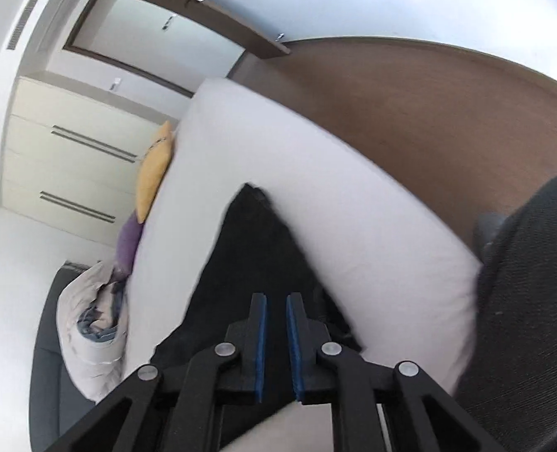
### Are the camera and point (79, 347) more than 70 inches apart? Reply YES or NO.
NO

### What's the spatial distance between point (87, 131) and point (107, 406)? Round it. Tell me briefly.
Somewhere around 117 inches.

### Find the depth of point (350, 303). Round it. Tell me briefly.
Maybe 8 inches.

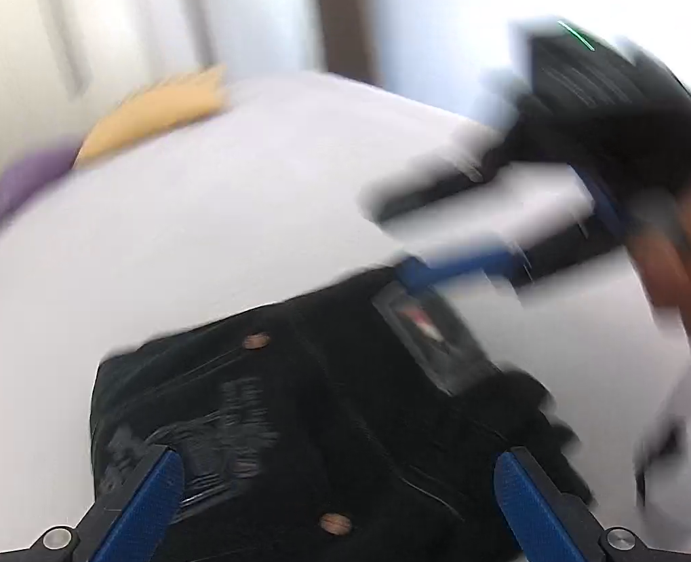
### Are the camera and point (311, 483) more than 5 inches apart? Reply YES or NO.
YES

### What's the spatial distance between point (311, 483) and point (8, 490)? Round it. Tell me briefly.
Somewhere around 11 inches.

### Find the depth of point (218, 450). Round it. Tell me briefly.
Maybe 8 inches.

